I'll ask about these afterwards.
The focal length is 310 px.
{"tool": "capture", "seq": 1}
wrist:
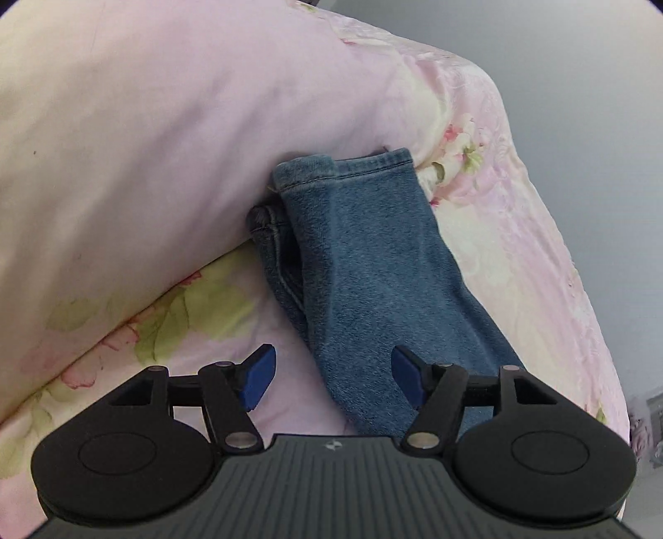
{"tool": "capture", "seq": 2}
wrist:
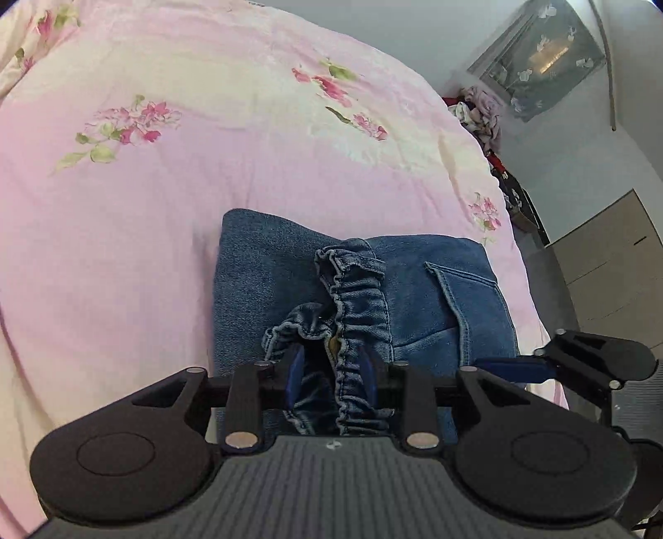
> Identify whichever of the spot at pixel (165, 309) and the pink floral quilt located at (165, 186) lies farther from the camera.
the pink floral quilt located at (165, 186)
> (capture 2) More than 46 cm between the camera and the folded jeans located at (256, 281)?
no
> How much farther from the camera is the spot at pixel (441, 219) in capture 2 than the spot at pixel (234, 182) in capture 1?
30.1 cm
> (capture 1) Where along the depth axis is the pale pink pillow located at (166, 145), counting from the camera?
10.5 cm
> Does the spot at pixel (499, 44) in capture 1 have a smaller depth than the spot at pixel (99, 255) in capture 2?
no
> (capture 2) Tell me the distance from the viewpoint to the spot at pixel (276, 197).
30.4 cm
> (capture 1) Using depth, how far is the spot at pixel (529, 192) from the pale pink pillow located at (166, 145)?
69.9 cm
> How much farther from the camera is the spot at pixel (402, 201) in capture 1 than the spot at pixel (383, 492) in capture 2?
19.9 cm
